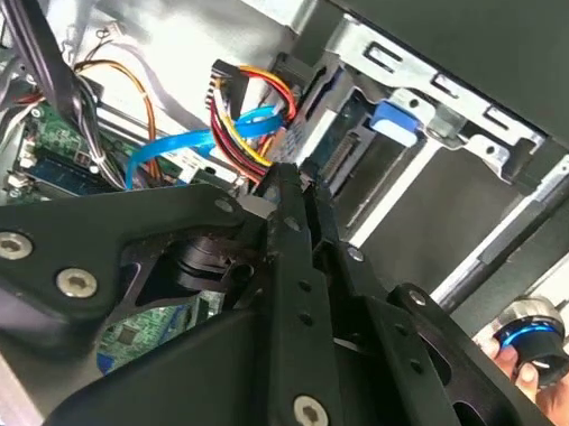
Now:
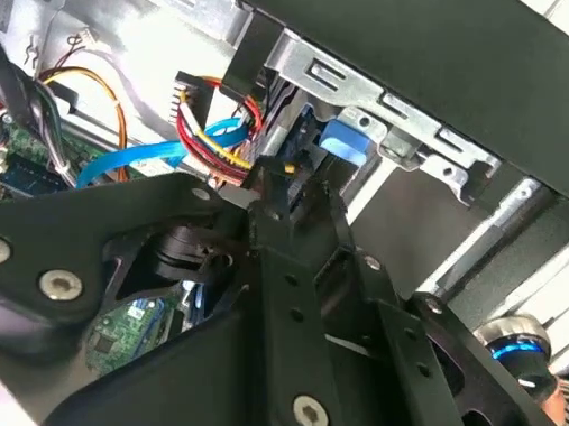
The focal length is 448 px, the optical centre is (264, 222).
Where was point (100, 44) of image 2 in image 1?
[127, 37]
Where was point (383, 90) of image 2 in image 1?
[437, 71]
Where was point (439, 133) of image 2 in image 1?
[487, 112]
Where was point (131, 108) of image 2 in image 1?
[156, 100]
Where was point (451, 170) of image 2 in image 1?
[494, 149]
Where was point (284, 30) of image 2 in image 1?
[344, 16]
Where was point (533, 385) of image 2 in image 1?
[547, 365]
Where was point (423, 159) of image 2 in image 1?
[463, 140]
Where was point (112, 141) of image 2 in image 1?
[139, 134]
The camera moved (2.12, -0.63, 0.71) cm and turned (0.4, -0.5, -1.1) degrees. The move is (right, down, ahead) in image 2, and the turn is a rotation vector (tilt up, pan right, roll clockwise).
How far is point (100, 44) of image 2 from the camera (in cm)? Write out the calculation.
In image 1: (127, 37)
Lens distortion: small
Corrected for the turn = (127, 37) rotated by (-0.4, 0.5, 1.1) degrees = (135, 39)
Parallax in x = 135 - 100 = 35 px
Pixels from centre = 135 - 264 = -129 px
Depth = (focal length · move right - pixels from centre · move ahead) / parallax = (448 · 2.12 - (-129) · 0.71) / 35 = (949.76 - (-91.59)) / 35 = 1041.35 / 35 = 29.8 cm
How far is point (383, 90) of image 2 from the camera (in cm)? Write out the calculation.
In image 1: (437, 71)
Lens distortion: small
Corrected for the turn = (437, 71) rotated by (-0.4, 0.5, 1.1) degrees = (444, 77)
Parallax in x = 444 - 383 = 61 px
Pixels from centre = 444 - 264 = 180 px
Depth = (focal length · move right - pixels from centre · move ahead) / parallax = (448 · 2.12 - 180 · 0.71) / 61 = (949.76 - 127.8) / 61 = 821.96 / 61 = 13.5 cm
